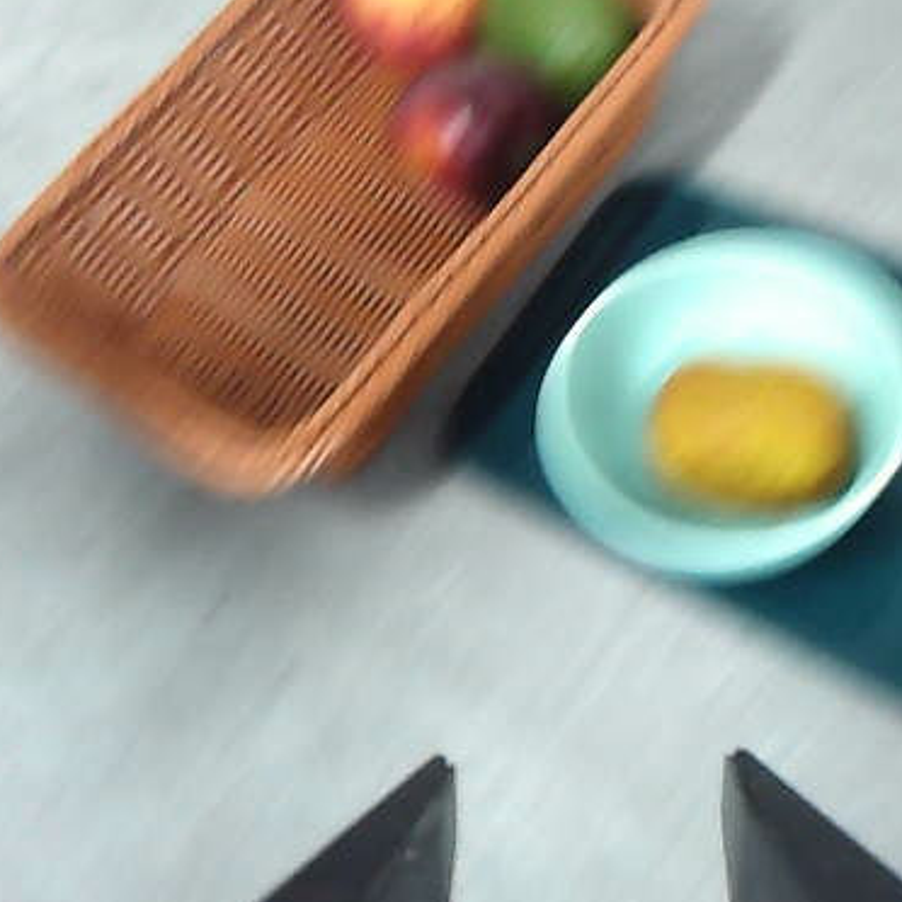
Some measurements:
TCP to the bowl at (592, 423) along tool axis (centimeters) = 26.5
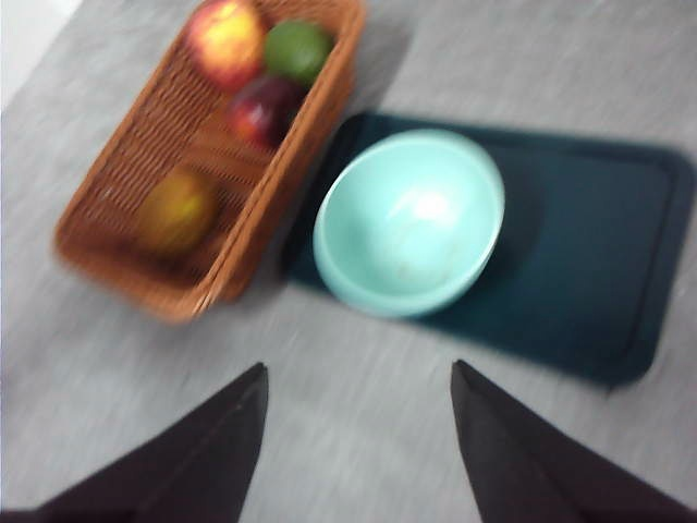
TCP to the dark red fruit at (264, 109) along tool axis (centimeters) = 30.7
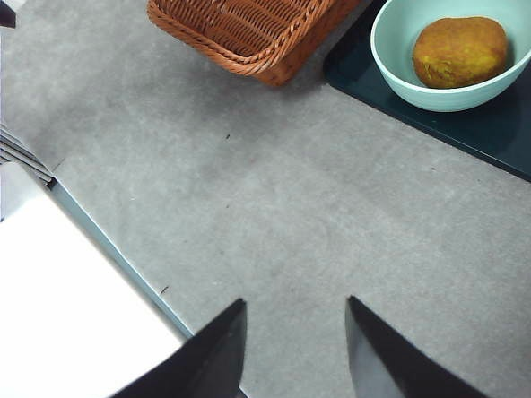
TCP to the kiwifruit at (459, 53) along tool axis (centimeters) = 22.0
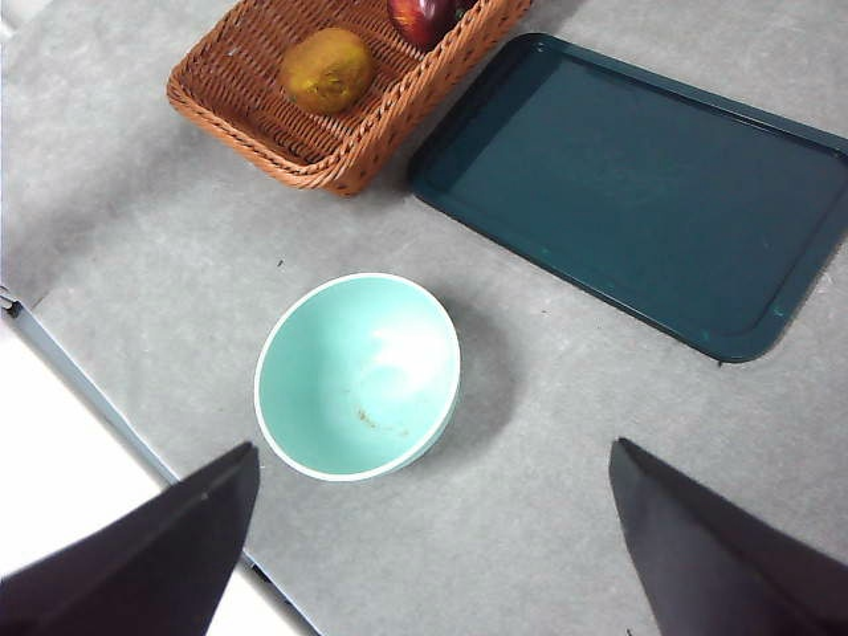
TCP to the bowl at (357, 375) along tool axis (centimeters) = 24.5
